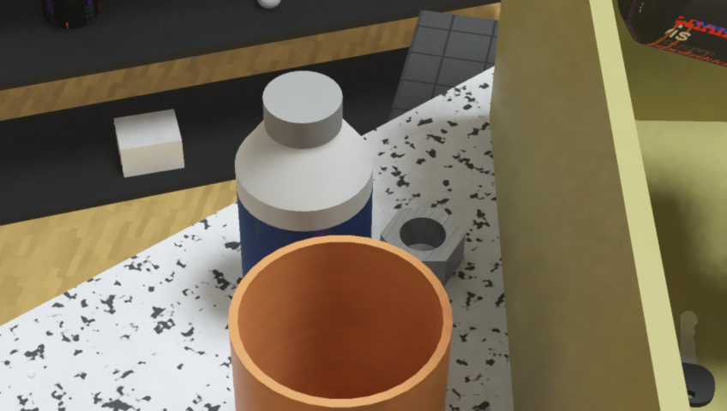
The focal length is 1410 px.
camera to the nut at (430, 234) distance pls
Reply in plain English.
From the lens, the nut at (430, 234) is about 0.623 m away.
what is distance of the point at (198, 265) to the camera
Reply in plain English.
Seen from the camera, the point at (198, 265) lies at a depth of 0.618 m.
Tell me the distance from the viewpoint to the key at (693, 371). Reply in plain English.
The distance between the lens and the key at (693, 371) is 0.573 m.
What is the depth value of the point at (289, 202)? Reply in plain English.
The depth at the point at (289, 202) is 0.534 m.
Give the 3D distance separating the point at (198, 265) and the nut at (430, 234). Reply in plain English.
The nut at (430, 234) lies at a distance from the point at (198, 265) of about 0.103 m.
What's the depth to the point at (357, 298)? Reply in plain English.
Seen from the camera, the point at (357, 298) lies at a depth of 0.502 m.
Camera-wise, the point at (268, 217) or the point at (552, 50), which is closer? Reply in plain English.
The nearer to the camera, of the point at (268, 217) and the point at (552, 50), is the point at (552, 50).
How far does the camera sit from the point at (379, 151)? Reply in plain English.
Seen from the camera, the point at (379, 151) lies at a depth of 0.671 m.
